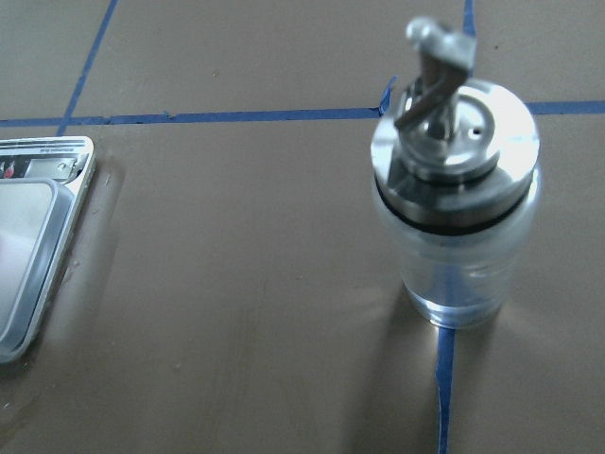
Q: How far does the surface at (172, 392) sit from the surface at (197, 203) (cm)? No need to be exact.
A: 15 cm.
Q: how far away is the surface at (126, 291) from the camera in this shot
Give it in cm. No need to be exact.
A: 35 cm.
Q: I want to know how far the surface at (197, 203) is from the camera. Give it in cm. No need to be exact.
A: 37 cm.
Q: Any idea how far the surface at (442, 372) is from the surface at (126, 291) (cm)? No need to be exact.
A: 25 cm.
Q: Which has the larger distance to the camera, the surface at (12, 187) or the surface at (172, 392)?
A: The surface at (12, 187).
Q: Has the surface at (142, 303) got more than 26 cm of space between it and the camera? Yes or no?
A: Yes.
